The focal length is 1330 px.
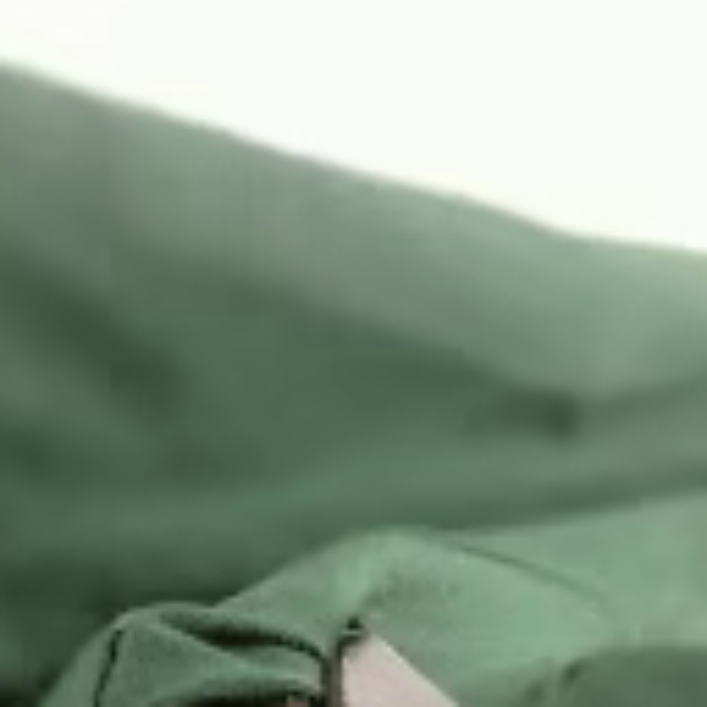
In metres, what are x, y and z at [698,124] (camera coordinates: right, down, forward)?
(0.107, -0.071, 0.421)

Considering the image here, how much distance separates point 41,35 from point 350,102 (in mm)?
83

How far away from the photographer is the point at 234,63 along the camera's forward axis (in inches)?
12.08

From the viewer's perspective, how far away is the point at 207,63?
30.2cm

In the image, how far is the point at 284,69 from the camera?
31.6 centimetres

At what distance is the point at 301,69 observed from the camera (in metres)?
0.319

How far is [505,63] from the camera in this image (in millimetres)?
365

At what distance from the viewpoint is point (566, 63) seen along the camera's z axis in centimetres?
38.1

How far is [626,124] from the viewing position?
0.398 meters

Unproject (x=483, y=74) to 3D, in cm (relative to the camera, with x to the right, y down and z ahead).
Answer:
(3.4, -7.4, 35.9)

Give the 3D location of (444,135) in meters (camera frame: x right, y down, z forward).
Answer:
(0.024, -0.056, 0.349)

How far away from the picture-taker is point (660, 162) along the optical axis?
40.8cm

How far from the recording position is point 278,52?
315 mm
